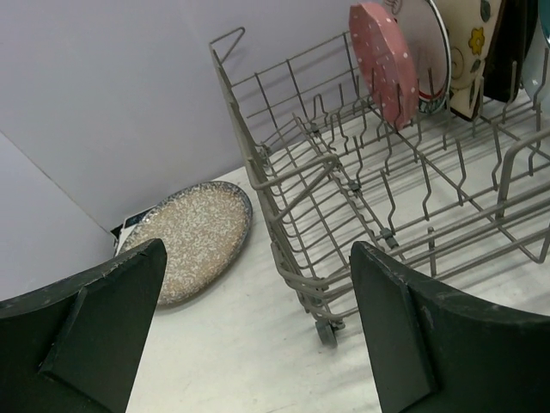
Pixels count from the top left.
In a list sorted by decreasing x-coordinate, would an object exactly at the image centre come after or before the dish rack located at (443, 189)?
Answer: after
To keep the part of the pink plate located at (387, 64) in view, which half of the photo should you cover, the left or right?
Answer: left
